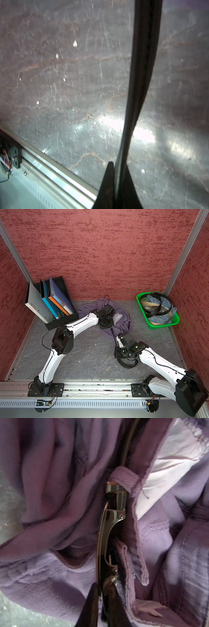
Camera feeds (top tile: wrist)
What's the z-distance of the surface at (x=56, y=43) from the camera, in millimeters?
Close to 231 mm.
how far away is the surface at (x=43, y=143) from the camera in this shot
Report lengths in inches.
11.8 in or so.
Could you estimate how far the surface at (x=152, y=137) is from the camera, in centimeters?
Roughly 15.5 cm from the viewpoint.
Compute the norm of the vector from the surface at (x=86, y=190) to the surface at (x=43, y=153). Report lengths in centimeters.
Straight line: 14.0 cm.
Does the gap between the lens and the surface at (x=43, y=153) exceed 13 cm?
Yes.
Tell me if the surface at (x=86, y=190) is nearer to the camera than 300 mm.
Yes.
